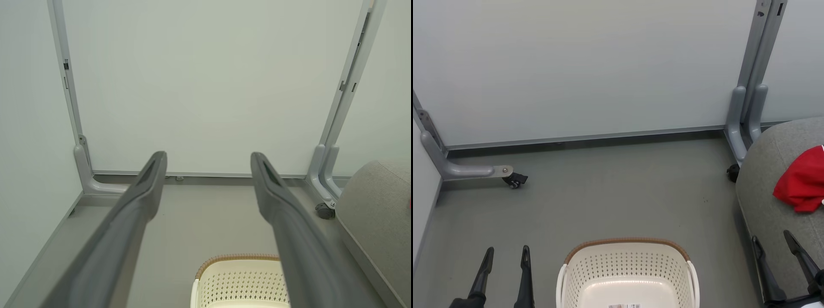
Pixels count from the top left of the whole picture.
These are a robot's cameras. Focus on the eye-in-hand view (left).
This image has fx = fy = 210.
Input: Depth-wise, the spot at pixel (x=303, y=227) or the basket seen at (x=240, y=279): which comes first? Tell me briefly.
Output: It looks like the spot at pixel (x=303, y=227) is nearer.
Input: is the camera less than 20 cm away from the spot at pixel (x=38, y=213)
(yes/no)
Output: No.
Input: When you look at this photo, can you tell me which of the two, the spot at pixel (x=80, y=283) or the spot at pixel (x=362, y=187), is positioned farther away from the camera that took it? Tell me briefly.
Output: The spot at pixel (x=362, y=187) is more distant.
